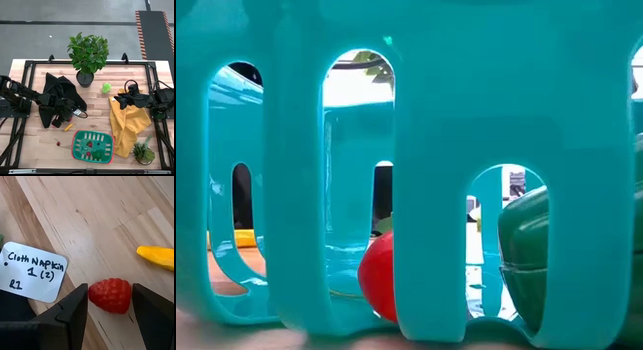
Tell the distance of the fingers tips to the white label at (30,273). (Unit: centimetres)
6.2 centimeters
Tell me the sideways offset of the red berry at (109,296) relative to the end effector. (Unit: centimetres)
Left by 0.3 centimeters
